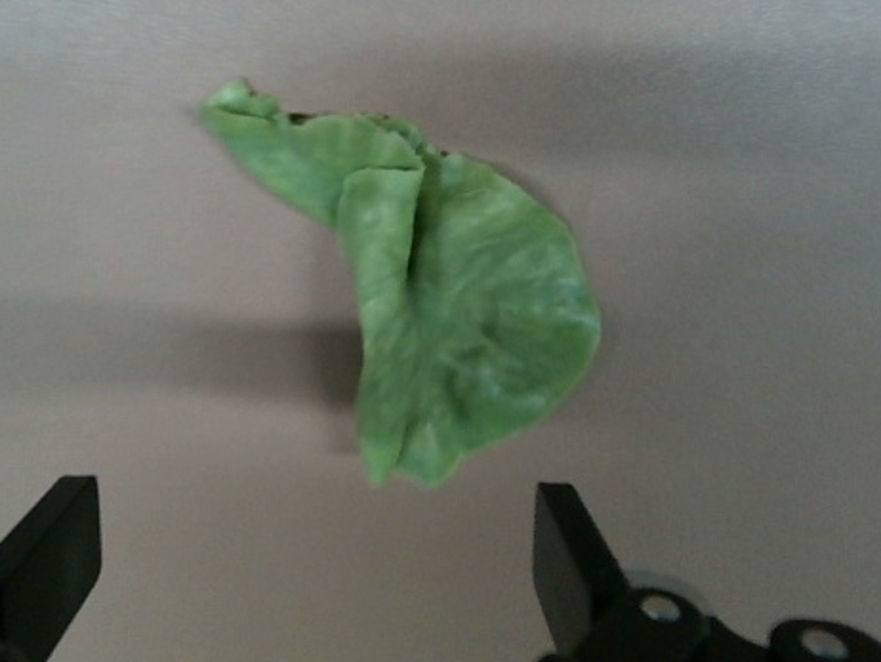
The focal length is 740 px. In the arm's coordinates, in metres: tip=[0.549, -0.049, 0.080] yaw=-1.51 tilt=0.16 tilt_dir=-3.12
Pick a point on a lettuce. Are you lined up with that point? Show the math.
Lettuce: pixel (439, 327)
Going straight down, the gripper lands at: (335, 362)
Gap right in the picture ~ 0.035 m
Gap up in the picture ~ 0.014 m
Picture right, in the arm's axes = (cos(yaw), sin(yaw)) = (cos(-1.51), sin(-1.51)) = (0.061, -0.998)
Picture up, in the arm's axes = (-sin(yaw), cos(yaw)) = (0.998, 0.061)
Move = gap right * picture right + gap up * picture up = 0.035 * (0.061, -0.998) + 0.014 * (0.998, 0.061) = (0.016, -0.034) m
New position = tip + move = (0.549, -0.049) + (0.016, -0.034) = (0.565, -0.083) m
Distance to move = sqrt(0.016**2 + (-0.034)**2) = 0.038 m
Lined up (within 0.02 m)? 0.038 >= 0.02, so no
